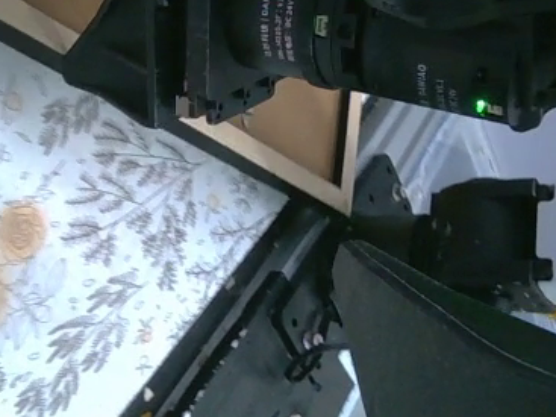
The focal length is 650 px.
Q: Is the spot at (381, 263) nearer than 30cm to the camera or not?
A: Yes.
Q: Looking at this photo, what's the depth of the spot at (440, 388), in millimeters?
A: Looking through the camera, the spot at (440, 388) is about 103mm away.
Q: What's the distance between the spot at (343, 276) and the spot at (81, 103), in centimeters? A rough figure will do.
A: As the crow flies, the spot at (343, 276) to the spot at (81, 103) is 23cm.
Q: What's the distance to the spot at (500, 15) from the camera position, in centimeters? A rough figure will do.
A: From where the picture was taken, the spot at (500, 15) is about 18cm away.
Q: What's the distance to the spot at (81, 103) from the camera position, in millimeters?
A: The spot at (81, 103) lies at roughly 337mm from the camera.
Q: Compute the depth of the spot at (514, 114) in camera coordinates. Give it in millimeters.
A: Along the camera's viewing axis, the spot at (514, 114) is 219mm out.
